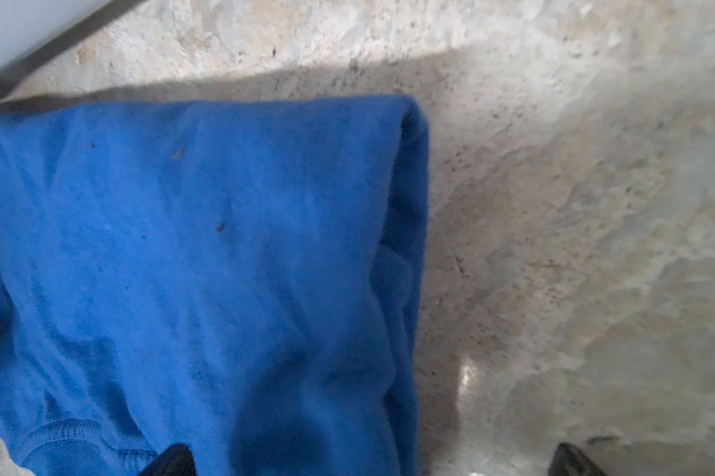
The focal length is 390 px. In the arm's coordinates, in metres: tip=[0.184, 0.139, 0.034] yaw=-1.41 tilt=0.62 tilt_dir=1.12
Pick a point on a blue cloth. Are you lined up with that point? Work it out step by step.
Blue cloth: pixel (188, 251)
Going straight down, the gripper lands at: (401, 414)
Error right in the picture ≈ -0.052 m
Error up in the picture ≈ 0.047 m
Picture right, in the arm's axes = (cos(yaw), sin(yaw)) = (cos(-1.41), sin(-1.41)) = (0.160, -0.987)
Picture up, in the arm's axes = (-sin(yaw), cos(yaw)) = (0.987, 0.160)
Move = error right × picture right + error up × picture up = -0.052 × (0.160, -0.987) + 0.047 × (0.987, 0.160) = (0.038, 0.059) m
Target = tip + move = (0.184, 0.139) + (0.038, 0.059) = (0.222, 0.198) m
Distance to move = √(0.038² + 0.059²) = 0.070 m
Lined up (within 0.02 m)? 0.070 ≥ 0.02, so no
